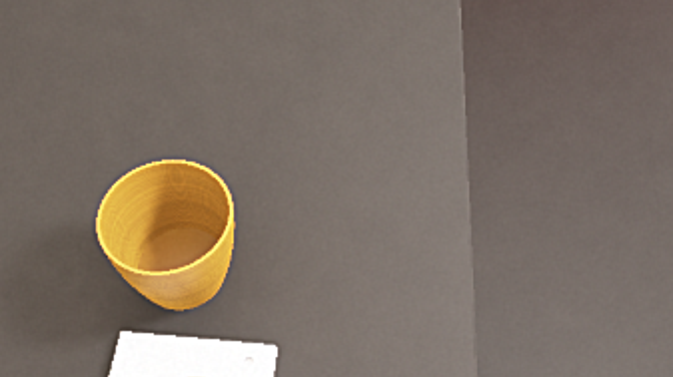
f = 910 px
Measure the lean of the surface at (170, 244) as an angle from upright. ~89°.
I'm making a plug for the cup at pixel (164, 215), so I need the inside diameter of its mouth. ~0.072 m.
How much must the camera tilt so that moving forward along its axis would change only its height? ~35°.
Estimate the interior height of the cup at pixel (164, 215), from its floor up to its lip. ~0.056 m.
